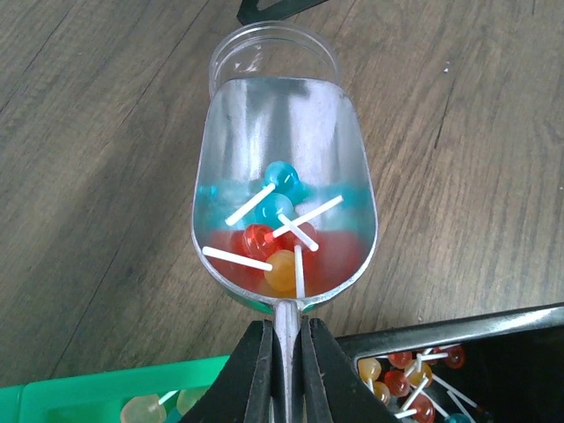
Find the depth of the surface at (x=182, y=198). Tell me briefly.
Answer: That's 247 mm.
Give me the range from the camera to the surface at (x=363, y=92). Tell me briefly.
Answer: Depth: 286 mm.
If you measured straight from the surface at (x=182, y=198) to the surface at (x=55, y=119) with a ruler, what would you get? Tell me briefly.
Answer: About 122 mm.
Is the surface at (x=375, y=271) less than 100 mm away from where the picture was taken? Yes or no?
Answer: no
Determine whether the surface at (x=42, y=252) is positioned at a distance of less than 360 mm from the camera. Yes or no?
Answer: yes
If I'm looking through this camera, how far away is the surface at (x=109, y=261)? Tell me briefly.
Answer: The camera is 229 mm from the surface at (x=109, y=261).
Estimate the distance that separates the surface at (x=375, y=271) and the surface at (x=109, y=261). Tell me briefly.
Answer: Around 179 mm, point to point.
